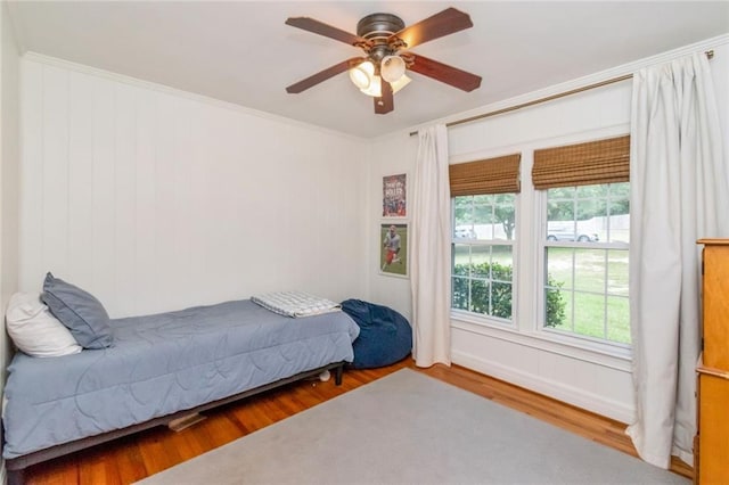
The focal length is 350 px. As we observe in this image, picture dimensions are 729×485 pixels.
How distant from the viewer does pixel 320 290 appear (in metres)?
3.96

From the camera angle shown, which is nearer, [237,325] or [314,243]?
[237,325]

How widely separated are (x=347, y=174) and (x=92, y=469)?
130 inches

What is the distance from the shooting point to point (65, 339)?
1904mm

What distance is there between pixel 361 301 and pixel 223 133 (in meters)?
2.27

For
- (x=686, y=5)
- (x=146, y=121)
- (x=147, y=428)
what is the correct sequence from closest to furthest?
(x=686, y=5), (x=147, y=428), (x=146, y=121)

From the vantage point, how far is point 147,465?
1.97m

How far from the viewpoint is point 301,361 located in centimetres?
272

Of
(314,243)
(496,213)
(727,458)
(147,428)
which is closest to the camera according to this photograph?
(727,458)

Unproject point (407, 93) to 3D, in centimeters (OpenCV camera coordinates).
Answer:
(35, -122, 290)

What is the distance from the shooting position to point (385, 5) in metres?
1.76

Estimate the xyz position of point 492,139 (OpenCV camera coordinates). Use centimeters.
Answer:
(115, -92, 317)

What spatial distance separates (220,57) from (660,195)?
2.89 meters

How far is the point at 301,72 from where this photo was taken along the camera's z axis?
2.52m

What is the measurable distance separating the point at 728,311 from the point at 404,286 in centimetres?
273

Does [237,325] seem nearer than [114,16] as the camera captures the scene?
No

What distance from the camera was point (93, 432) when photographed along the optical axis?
6.12 feet

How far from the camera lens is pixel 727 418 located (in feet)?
4.69

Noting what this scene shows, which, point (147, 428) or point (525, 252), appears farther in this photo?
point (525, 252)

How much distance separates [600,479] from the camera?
1878 mm

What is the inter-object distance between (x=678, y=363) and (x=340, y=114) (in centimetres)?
316

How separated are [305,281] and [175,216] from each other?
144cm

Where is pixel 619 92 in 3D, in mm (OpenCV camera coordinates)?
(1763, -1037, 2447)
